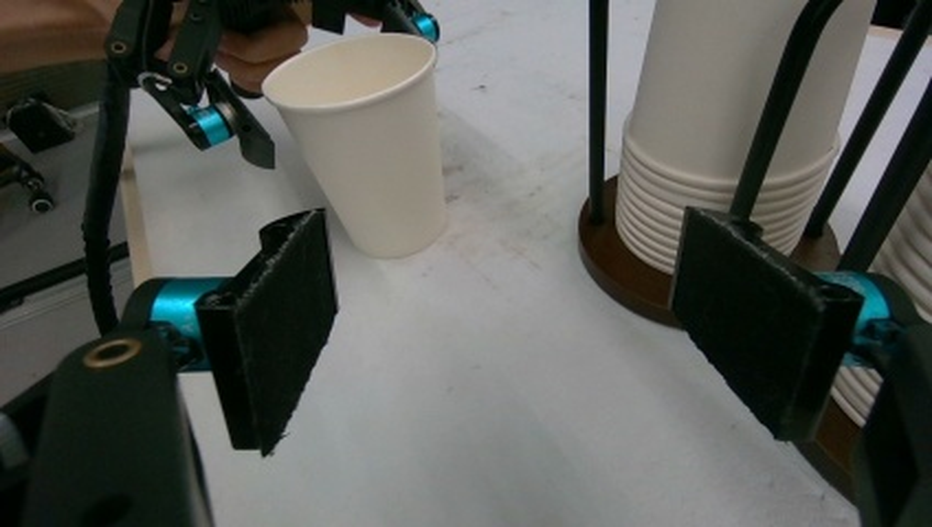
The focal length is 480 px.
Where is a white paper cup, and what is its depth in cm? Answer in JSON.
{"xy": [319, 86], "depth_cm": 23.1}
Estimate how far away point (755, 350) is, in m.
0.081
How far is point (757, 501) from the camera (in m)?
0.144
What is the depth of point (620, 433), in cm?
16.5
